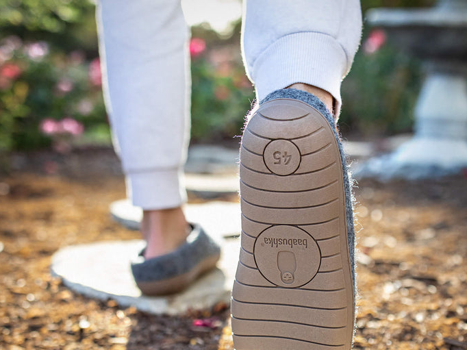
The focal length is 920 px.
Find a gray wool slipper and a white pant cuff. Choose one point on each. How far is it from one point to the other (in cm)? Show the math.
Gray wool slipper: at (294, 251), depth: about 88.6 cm
White pant cuff: at (302, 65), depth: about 90.0 cm
Gap across the image: about 18.1 cm
Depth gap = 90.0 - 88.6 = 1.4 cm
Distance = sqrt(gap across the image^2 + depth gap^2) = sqrt(18.1^2 + 1.4^2) = 18.2 cm
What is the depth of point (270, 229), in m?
0.889
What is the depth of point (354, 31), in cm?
92.4
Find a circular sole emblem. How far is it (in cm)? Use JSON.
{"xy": [287, 255], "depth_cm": 89.0}
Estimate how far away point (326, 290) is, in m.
0.891
